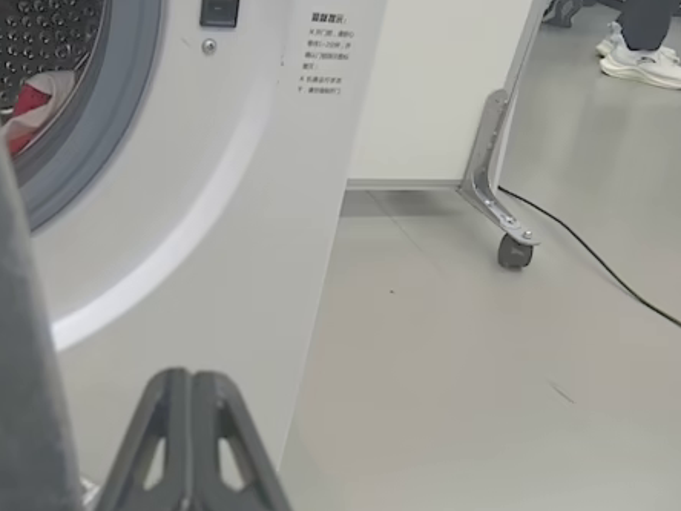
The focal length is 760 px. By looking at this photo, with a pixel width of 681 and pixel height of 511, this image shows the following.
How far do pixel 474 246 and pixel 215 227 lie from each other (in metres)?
0.801

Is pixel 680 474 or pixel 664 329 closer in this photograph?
pixel 680 474

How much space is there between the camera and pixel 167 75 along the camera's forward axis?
1.240 feet

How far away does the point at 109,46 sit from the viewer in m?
0.356

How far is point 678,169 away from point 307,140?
1.409 meters

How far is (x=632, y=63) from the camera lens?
2252mm

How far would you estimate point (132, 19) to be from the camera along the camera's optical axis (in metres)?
0.353

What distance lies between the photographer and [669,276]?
1.212m

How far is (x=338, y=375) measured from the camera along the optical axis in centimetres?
83.6

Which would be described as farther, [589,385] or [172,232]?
[589,385]

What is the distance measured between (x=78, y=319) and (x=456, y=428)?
493 millimetres

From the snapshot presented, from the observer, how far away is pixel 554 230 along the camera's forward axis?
4.195 feet

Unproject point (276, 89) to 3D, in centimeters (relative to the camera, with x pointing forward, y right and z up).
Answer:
(38.8, -3.3, 8.4)

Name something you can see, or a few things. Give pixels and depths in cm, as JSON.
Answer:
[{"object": "wheeled partition", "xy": [506, 244], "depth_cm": 113.8}]

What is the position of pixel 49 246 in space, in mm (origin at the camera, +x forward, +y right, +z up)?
(400, -162, 4)

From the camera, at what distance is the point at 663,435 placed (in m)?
0.884

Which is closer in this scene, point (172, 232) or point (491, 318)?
point (172, 232)

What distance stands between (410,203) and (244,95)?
0.876 metres
